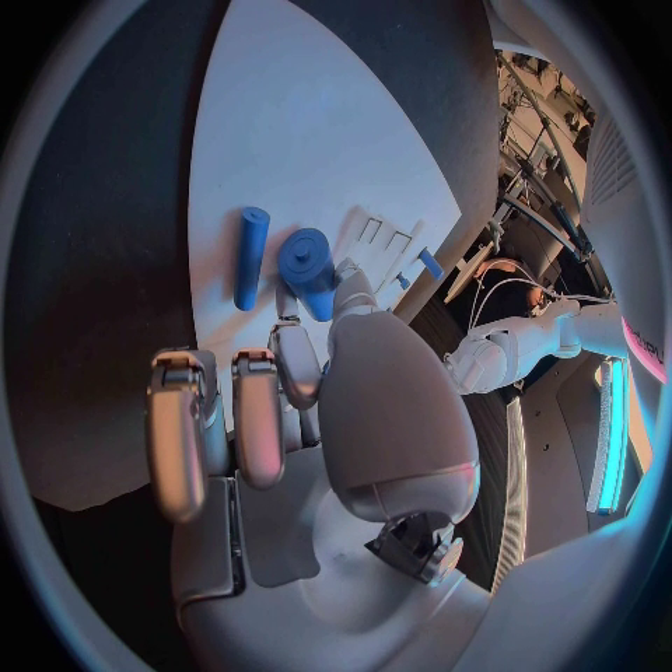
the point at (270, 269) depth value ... 12.2 cm
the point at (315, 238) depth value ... 11.0 cm
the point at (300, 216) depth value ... 10.8 cm
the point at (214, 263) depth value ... 9.2 cm
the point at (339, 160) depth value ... 9.5 cm
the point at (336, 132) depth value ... 8.1 cm
